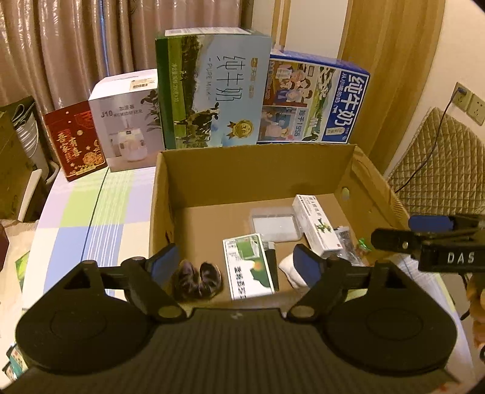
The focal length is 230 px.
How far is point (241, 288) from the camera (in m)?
0.272
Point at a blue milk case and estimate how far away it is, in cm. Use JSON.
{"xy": [315, 100], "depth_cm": 47.0}
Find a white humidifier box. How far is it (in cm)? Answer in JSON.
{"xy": [127, 121], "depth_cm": 36.8}
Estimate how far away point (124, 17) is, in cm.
78.5
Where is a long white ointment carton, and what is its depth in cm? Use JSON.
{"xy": [317, 227], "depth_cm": 33.5}
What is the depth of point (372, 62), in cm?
50.1
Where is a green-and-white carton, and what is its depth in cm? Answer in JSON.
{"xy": [249, 267], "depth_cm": 29.1}
